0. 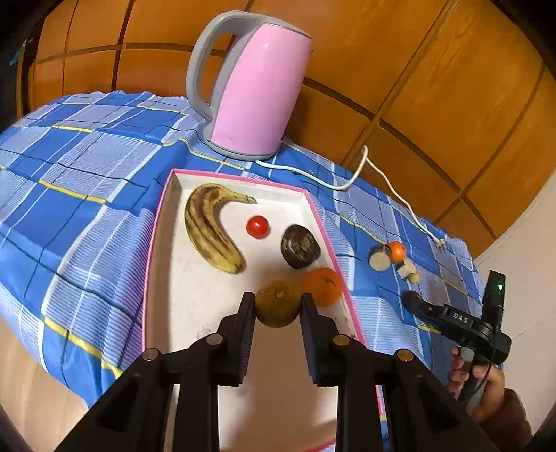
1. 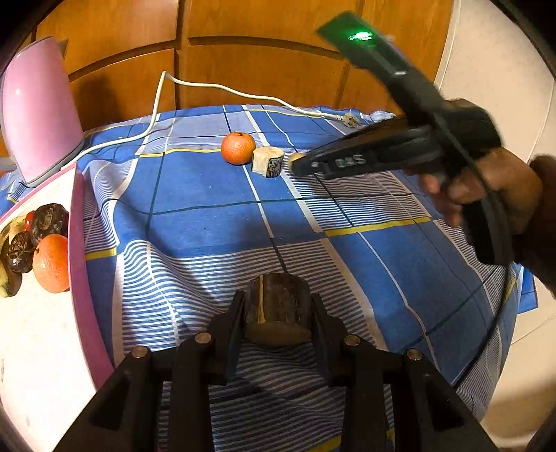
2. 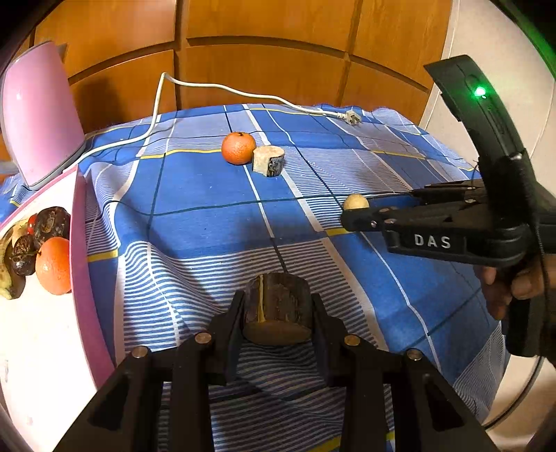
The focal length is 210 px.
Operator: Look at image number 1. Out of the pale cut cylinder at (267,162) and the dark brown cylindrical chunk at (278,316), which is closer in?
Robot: The dark brown cylindrical chunk
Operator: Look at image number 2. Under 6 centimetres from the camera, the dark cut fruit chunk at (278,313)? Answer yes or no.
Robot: No
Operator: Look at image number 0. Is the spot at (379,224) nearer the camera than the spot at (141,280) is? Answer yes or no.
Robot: No
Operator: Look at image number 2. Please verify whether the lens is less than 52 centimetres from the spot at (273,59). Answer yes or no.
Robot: Yes
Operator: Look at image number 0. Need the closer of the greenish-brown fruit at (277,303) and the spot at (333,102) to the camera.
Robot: The greenish-brown fruit at (277,303)
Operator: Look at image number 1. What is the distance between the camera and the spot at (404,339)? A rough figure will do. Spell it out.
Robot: Eleven centimetres
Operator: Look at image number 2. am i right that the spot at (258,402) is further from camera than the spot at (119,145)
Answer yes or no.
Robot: No
